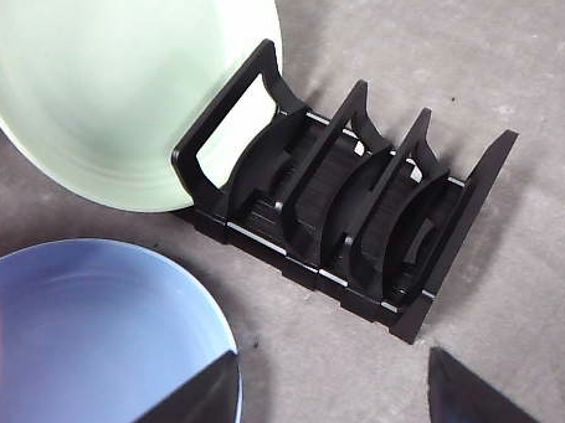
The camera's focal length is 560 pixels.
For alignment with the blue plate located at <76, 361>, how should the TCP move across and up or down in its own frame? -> Left: 15.0cm and down: 11.7cm
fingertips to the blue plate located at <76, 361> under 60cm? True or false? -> True
